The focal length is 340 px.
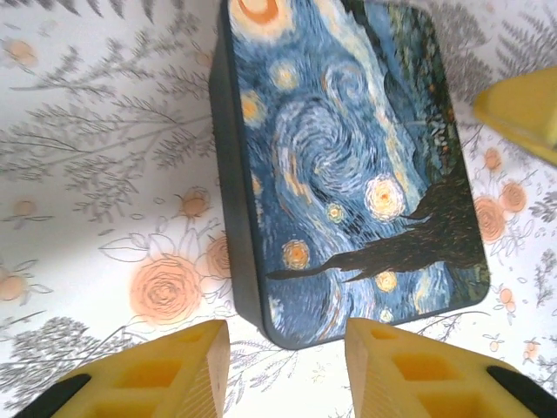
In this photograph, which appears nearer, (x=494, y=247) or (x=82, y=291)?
(x=82, y=291)

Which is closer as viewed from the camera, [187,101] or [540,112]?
[540,112]

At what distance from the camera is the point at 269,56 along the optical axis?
16.1 centimetres

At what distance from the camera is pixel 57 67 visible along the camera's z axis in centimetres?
20.1

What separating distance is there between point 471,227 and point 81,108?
23.4 cm

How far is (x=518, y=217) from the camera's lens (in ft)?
0.980

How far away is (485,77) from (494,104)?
0.196 metres

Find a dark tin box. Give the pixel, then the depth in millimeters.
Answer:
[348, 165], 164 millimeters

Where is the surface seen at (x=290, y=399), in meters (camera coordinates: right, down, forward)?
(0.005, 0.118, 0.210)

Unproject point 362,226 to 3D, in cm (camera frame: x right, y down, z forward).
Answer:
(3.8, 0.8, 16.1)

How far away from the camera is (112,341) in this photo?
186mm

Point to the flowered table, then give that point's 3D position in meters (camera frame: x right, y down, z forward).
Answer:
(96, 174), at (-0.109, -0.021, 0.198)

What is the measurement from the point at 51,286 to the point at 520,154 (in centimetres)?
38.4

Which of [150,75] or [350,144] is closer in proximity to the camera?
[350,144]

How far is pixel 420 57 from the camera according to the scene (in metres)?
0.192

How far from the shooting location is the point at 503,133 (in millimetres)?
204

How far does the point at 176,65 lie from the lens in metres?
0.224

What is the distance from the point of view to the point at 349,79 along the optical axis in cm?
17.3

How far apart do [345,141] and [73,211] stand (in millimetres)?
155
